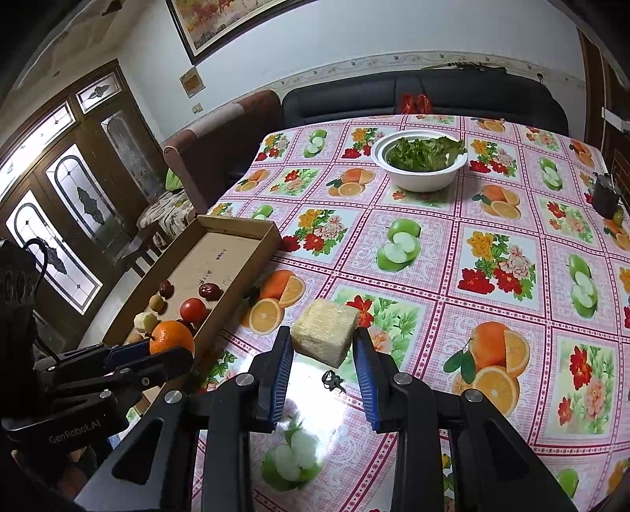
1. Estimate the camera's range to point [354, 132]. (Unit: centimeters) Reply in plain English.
Somewhere near 45.7 centimetres.
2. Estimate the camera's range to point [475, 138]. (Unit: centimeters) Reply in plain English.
Somewhere near 34.2 centimetres.
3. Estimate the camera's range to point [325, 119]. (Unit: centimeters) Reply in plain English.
Somewhere near 134.7 centimetres.
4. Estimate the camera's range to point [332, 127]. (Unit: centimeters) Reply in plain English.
Somewhere near 48.6 centimetres.
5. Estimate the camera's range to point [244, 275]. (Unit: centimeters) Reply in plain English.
Somewhere near 28.5 centimetres.
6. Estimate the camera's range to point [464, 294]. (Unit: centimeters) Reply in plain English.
Somewhere near 21.3 centimetres.
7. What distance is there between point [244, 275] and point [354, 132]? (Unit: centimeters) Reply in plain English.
They're about 38.4 centimetres apart.
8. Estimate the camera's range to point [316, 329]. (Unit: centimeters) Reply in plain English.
Its depth is about 11.0 centimetres.
